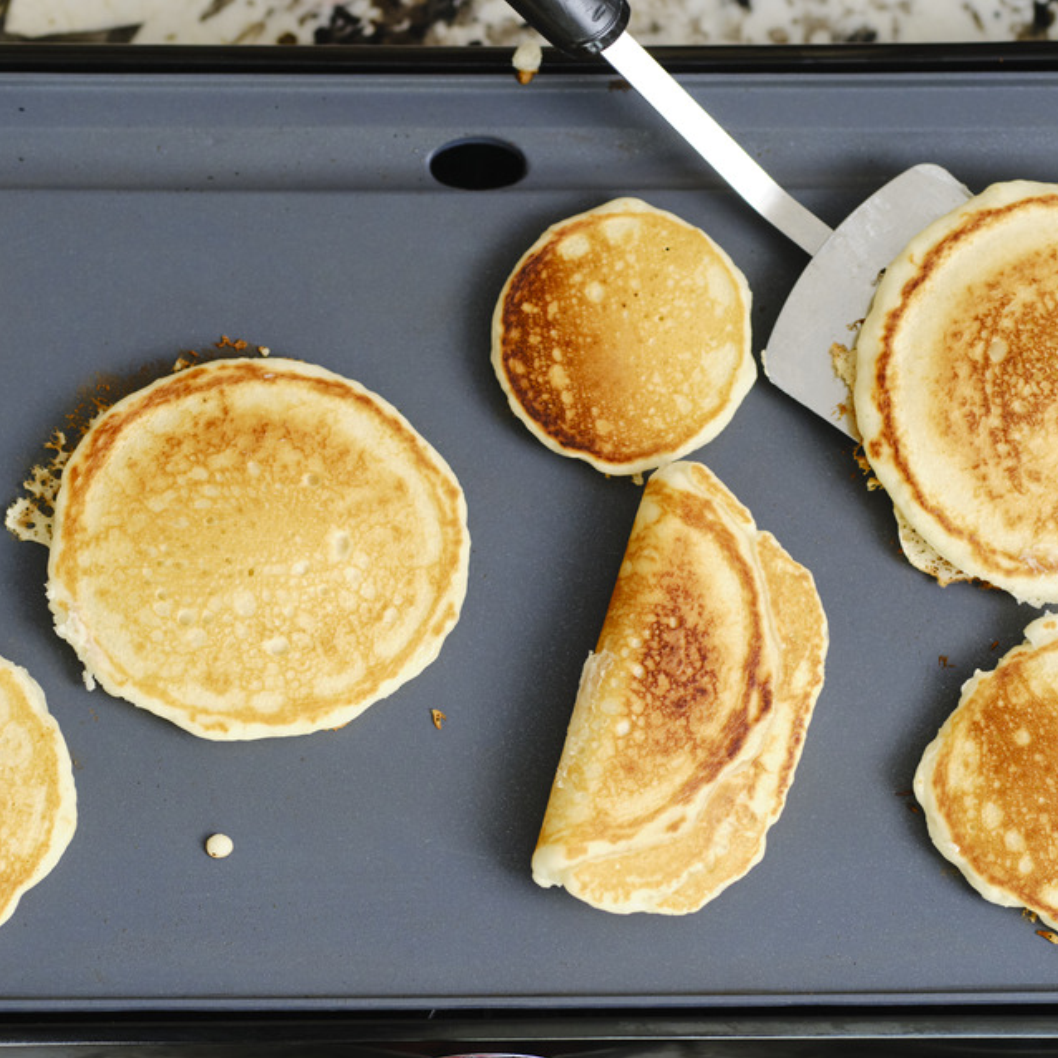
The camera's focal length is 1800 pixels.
the depth at the partially flipped pancake at (685, 707)? Use millimetres.
Answer: 517 millimeters
the depth at the spot at (115, 428)? Use millimetres.
Answer: 534 millimeters
the depth at the metal spatula? Use millimetres.
Answer: 518 millimeters
the depth at the spot at (705, 979)? Use millimetres.
Answer: 528 millimeters
the depth at the spot at (173, 156)? Use millimetres.
Answer: 548 millimeters
the depth at the spot at (614, 788)? Use millimetres.
Answer: 514 millimeters
Measure the metal spatula at (601, 30) to the partially flipped pancake at (685, 707), straight line. Use millimetres.
Answer: 197 millimeters
